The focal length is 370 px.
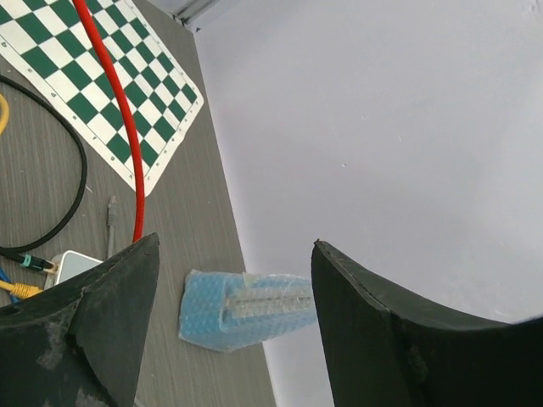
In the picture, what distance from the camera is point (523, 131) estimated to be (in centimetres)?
54.4

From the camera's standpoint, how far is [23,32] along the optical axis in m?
0.439

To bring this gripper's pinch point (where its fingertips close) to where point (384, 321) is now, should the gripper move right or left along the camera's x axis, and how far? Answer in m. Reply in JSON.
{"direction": "right", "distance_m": 0.039}

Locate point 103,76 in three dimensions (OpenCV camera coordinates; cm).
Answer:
(-25.6, -19.4, 53.9)

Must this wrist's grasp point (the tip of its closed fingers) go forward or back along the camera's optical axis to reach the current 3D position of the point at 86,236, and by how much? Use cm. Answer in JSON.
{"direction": "forward", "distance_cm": 28.0}

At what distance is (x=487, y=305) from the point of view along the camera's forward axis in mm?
541

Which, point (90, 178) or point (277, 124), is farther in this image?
point (277, 124)

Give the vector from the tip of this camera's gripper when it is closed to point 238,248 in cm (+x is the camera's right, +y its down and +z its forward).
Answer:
(-4.9, 7.1, 56.2)

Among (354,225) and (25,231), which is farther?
(354,225)

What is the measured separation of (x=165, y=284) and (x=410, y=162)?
1.392 feet

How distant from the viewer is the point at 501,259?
21.25 inches

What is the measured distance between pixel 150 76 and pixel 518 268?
648 millimetres

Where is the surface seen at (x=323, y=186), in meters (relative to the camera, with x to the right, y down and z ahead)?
(0.092, -0.030, 0.669)

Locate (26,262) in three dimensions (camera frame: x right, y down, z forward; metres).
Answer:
(-0.243, 0.059, 0.342)

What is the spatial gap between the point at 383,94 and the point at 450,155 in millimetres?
150

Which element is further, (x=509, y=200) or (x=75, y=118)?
(x=509, y=200)

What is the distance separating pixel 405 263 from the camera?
59.5 centimetres

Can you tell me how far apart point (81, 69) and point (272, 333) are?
462 millimetres

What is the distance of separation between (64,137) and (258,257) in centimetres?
40.5

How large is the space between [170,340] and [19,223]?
0.245 metres

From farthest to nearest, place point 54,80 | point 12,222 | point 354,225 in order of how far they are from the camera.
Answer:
point 354,225 > point 54,80 > point 12,222

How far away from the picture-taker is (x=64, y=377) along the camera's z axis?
0.068 meters

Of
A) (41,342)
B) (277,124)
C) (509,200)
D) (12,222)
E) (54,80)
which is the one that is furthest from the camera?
(277,124)

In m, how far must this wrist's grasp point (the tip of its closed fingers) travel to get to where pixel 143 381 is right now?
0.375

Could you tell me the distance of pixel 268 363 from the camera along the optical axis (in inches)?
26.46

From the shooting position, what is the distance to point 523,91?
1.800ft

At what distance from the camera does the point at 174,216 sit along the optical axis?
57.8cm
